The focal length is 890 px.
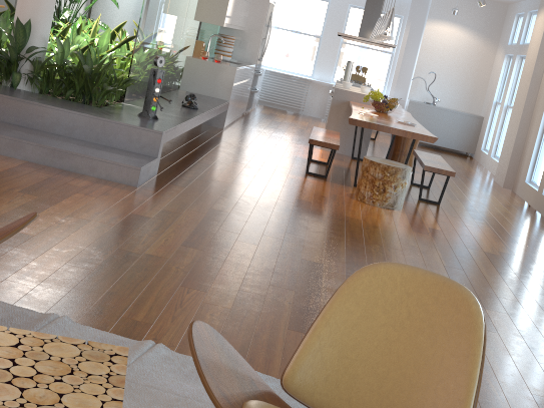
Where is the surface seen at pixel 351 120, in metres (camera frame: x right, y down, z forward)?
(0.77, -0.81, 8.65)

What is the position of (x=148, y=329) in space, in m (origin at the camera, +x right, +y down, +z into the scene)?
(-0.53, 0.53, 3.83)

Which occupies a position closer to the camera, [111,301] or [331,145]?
[111,301]

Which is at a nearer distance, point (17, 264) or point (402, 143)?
point (17, 264)

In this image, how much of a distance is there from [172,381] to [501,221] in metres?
6.34

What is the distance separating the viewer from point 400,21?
53.0ft

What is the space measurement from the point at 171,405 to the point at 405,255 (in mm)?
3569

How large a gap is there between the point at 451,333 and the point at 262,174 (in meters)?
6.00

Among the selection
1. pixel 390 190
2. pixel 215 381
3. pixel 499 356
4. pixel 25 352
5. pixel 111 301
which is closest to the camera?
pixel 25 352

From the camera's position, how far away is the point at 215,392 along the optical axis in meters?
2.26

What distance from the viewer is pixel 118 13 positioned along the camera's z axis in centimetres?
1200

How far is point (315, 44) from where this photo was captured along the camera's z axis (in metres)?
16.3

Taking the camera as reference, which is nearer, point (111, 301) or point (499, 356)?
point (111, 301)

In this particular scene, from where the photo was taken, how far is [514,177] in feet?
39.2

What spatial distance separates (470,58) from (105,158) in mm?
10288

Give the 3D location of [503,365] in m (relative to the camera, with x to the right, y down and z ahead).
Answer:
(1.14, 0.79, 4.45)

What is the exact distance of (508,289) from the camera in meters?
6.12

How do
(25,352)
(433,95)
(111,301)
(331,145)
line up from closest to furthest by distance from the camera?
(25,352) < (111,301) < (331,145) < (433,95)

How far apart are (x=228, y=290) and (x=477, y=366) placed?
2.25 m

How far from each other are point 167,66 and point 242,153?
1.56 meters

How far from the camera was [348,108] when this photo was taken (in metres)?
11.5

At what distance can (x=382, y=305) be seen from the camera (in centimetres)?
271

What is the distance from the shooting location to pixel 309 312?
4580mm
